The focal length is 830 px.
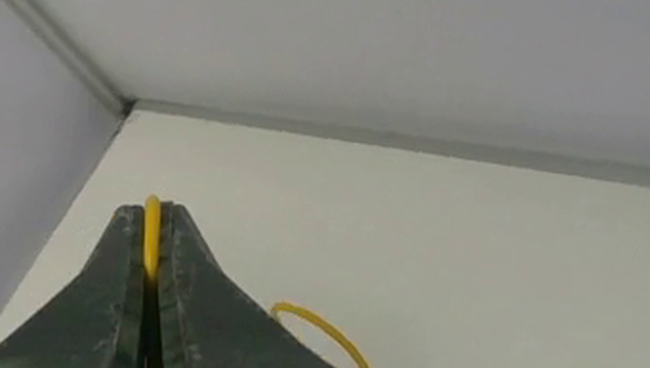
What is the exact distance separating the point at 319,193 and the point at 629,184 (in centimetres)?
27.7

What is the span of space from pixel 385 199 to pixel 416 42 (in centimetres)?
16.5

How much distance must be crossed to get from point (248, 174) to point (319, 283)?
177 millimetres

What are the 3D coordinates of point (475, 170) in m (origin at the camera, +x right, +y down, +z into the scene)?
(0.130, -0.014, 0.782)

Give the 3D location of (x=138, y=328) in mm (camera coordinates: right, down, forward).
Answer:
(-20, 15, 87)

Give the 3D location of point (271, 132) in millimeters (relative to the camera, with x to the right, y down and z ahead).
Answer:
(-62, -58, 925)

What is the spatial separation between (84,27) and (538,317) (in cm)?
60.5

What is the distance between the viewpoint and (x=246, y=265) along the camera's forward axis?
2.707 ft

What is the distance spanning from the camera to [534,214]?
2.406 feet

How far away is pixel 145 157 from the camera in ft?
3.263

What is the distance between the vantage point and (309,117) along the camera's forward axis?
906mm

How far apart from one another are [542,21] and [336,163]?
0.959 ft

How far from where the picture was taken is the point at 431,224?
76.9cm

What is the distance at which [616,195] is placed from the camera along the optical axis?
0.713 metres

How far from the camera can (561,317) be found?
2.204 feet

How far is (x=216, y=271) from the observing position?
10.8 centimetres

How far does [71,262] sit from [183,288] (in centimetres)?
89.1

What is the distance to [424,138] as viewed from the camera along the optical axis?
0.827 metres
